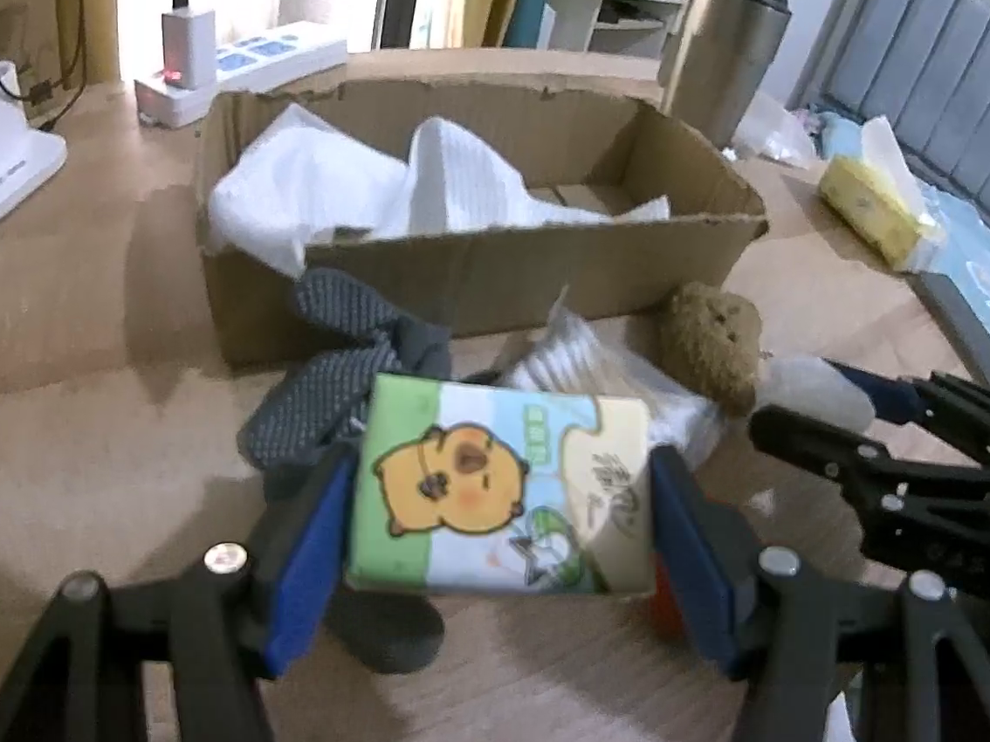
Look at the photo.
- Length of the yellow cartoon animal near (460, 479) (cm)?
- That's around 2.9cm.
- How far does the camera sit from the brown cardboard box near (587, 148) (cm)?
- Looks like 32.7cm.
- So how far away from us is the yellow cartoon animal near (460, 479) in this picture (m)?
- The yellow cartoon animal near (460, 479) sits about 0.104m away.
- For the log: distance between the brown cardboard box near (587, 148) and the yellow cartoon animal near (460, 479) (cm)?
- Just about 27.2cm.
